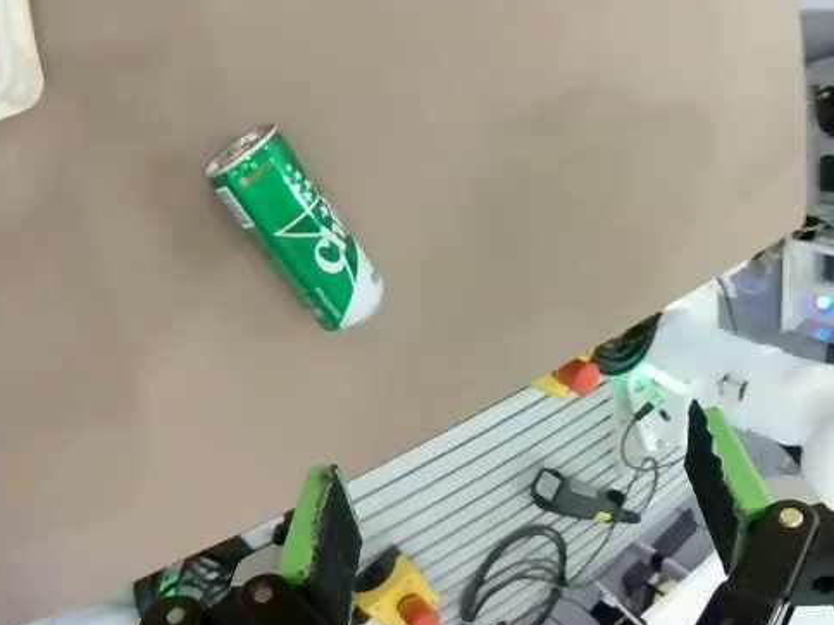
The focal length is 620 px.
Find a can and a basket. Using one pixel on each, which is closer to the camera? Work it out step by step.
Can: at (295, 228), depth ≈ 35.1 cm
Basket: at (2, 54), depth ≈ 25.7 cm
Comparison: 25.7 < 35.1
Closer: basket
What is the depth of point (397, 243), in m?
0.45
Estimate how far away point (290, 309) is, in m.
0.41
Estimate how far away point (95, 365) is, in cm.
34.0
